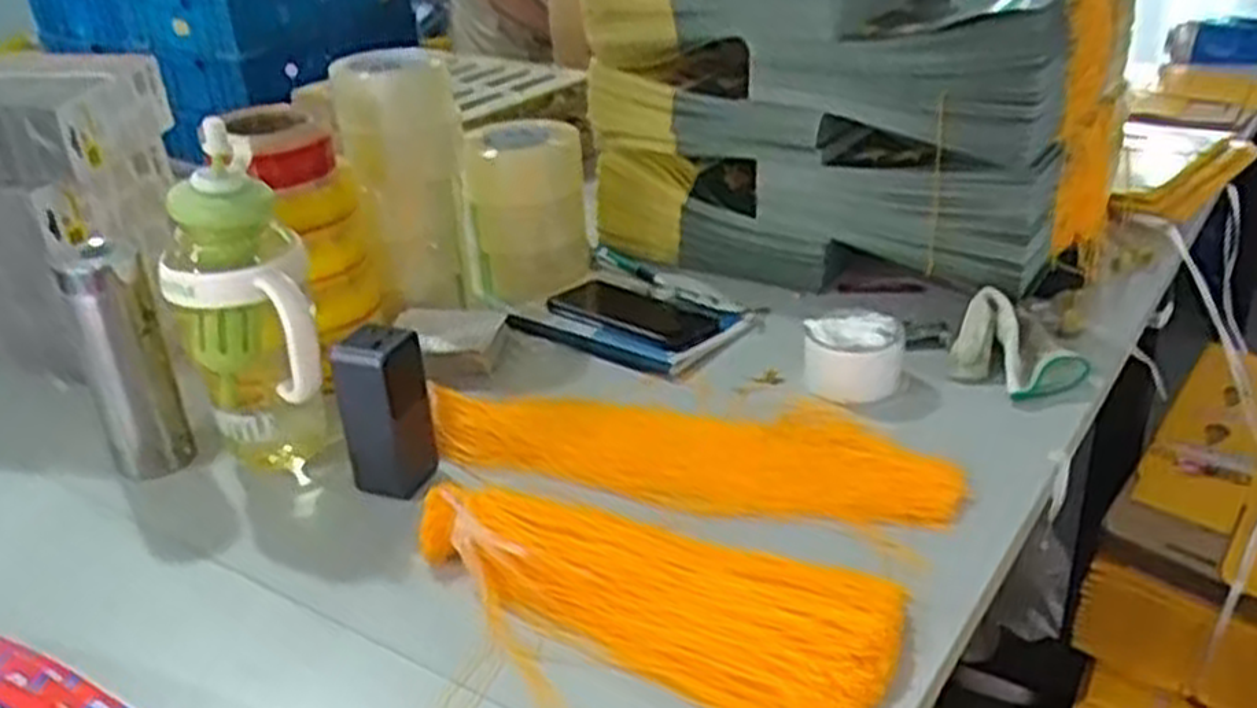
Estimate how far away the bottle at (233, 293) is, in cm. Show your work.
Endpoints: (201, 127), (328, 440)
Physical size ≈ 25.2 cm
Size in the image = √((328 - 201)² + (440 - 127)²) = 338 px
Focal length ≈ 1100 px
Depth = focal length · physical size / size in the image = 1100 · 25.2 / 338 = 82.0 cm
